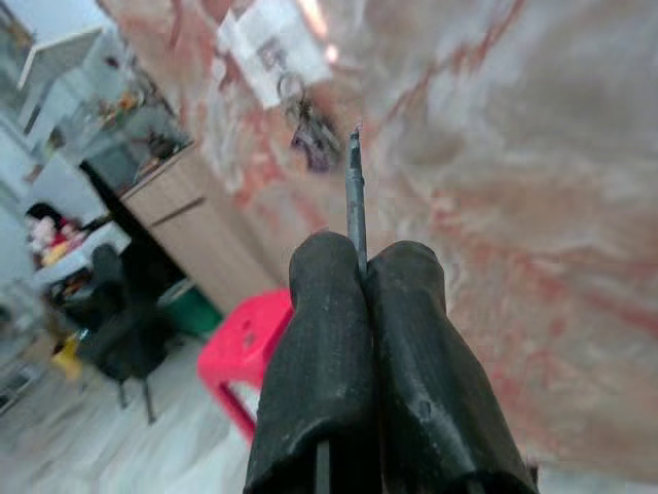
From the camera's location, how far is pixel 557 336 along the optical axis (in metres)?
0.432

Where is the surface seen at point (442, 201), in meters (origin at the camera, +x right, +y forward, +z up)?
(0.114, 0.420, 0.049)

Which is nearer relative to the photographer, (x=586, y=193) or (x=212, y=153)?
(x=586, y=193)

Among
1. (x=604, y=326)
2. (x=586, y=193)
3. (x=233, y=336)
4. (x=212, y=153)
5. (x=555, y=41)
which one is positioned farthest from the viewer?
(x=233, y=336)

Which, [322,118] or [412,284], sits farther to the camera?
[322,118]

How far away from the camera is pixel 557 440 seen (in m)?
0.512

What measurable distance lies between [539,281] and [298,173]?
0.295 meters

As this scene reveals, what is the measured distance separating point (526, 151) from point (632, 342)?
0.215 m

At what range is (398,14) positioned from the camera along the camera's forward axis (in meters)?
0.348

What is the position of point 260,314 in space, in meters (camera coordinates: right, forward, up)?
(-0.174, 1.010, -0.161)

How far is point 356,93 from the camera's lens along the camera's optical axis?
408mm

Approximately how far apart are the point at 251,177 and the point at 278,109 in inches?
4.61

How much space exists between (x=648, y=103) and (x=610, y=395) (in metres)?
0.308

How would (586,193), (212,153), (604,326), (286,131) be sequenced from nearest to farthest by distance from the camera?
(586,193) < (604,326) < (286,131) < (212,153)

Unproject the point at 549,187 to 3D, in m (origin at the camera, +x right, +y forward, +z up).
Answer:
(0.191, 0.357, 0.054)

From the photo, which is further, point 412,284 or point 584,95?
point 584,95

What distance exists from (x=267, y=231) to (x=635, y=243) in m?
0.434

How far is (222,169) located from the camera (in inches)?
22.92

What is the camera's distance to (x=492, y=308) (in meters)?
0.456

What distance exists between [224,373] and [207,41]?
0.698 metres

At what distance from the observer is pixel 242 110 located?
503 mm

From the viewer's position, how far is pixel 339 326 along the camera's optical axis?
0.206 ft

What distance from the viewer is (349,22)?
375 mm
